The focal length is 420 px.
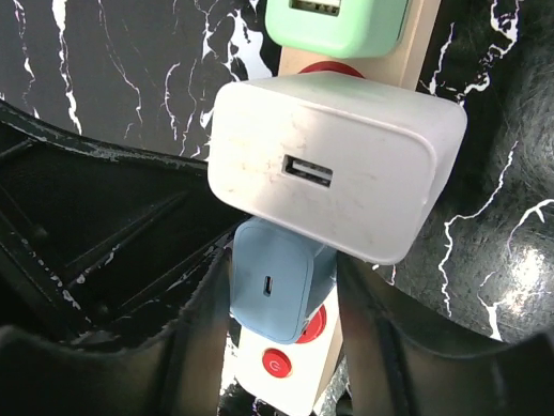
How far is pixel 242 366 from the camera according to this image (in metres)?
0.22

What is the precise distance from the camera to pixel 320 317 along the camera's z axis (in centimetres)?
17.8

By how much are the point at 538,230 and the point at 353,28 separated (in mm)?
115

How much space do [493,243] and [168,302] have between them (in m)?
0.13

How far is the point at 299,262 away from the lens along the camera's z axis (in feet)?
0.41

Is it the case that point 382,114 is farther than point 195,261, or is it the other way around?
point 195,261

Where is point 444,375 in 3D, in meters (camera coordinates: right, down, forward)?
(0.019, 0.019, 0.047)

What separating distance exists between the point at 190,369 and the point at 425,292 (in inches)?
5.44

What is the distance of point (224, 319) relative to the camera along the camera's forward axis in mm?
112

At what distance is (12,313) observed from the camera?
11.0cm

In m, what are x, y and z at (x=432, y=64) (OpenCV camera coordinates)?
(0.059, -0.054, 0.155)

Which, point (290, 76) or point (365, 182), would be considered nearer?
point (365, 182)

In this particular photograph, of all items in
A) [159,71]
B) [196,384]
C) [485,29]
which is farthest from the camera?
[159,71]

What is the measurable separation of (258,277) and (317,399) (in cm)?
11.0

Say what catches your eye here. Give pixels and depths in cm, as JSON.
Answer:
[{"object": "blue adapter", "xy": [276, 278], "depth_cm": 12.9}, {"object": "plug", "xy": [333, 164], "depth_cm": 9.2}]

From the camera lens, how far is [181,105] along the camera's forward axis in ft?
0.72

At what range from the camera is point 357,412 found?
0.312 ft

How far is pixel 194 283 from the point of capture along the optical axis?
11.0cm
